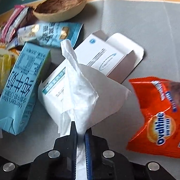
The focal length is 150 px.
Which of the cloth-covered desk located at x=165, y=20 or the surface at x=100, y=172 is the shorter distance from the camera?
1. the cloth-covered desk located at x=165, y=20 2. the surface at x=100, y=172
2.
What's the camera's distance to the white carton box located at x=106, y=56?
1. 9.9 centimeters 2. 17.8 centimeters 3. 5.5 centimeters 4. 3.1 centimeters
2.
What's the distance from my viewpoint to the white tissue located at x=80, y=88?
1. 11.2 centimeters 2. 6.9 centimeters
1.
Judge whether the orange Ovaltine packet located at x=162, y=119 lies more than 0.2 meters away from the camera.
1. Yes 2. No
2.
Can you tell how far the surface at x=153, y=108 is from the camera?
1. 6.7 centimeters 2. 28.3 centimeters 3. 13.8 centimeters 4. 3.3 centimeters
3.
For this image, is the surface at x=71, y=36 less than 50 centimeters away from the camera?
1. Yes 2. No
1.
